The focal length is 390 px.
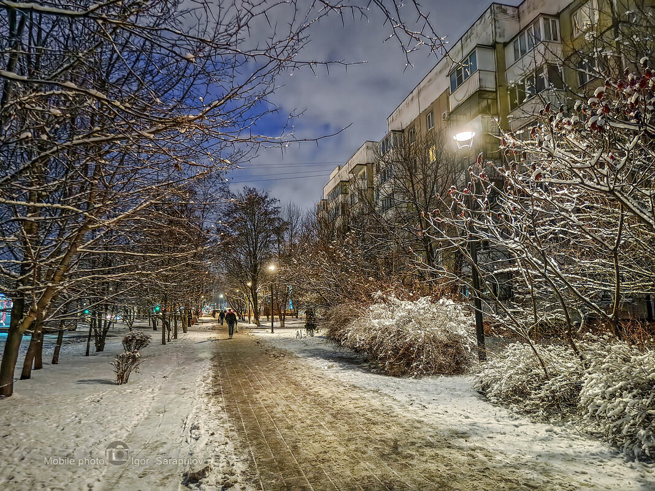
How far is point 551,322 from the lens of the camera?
26.1 feet

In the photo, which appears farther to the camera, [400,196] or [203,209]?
[400,196]

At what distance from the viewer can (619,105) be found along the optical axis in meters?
5.02

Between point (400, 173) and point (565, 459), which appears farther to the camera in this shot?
point (400, 173)

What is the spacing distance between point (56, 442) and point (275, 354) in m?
9.92

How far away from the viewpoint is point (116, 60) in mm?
5230

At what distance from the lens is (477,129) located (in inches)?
801

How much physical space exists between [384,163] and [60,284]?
54.0ft

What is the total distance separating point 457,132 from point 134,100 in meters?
8.52

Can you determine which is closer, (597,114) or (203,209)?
(597,114)

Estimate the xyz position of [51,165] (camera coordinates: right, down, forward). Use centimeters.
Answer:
(-549, -160, 784)

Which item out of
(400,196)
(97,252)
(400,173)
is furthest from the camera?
(400,196)

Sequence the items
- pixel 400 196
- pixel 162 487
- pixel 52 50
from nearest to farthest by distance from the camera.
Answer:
pixel 52 50, pixel 162 487, pixel 400 196

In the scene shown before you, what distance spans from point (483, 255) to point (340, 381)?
1255 centimetres

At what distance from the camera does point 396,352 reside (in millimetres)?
10070

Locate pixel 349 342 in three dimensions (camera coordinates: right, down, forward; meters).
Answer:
(0.72, 3.10, 12.63)

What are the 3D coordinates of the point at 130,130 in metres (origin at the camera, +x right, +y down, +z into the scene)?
(-1.75, -1.02, 3.52)

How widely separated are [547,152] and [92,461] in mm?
6580

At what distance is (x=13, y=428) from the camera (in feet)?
18.0

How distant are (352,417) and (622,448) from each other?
3466 millimetres

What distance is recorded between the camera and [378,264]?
17.4 meters

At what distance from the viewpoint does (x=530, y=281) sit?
681cm

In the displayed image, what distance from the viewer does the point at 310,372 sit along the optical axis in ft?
34.8
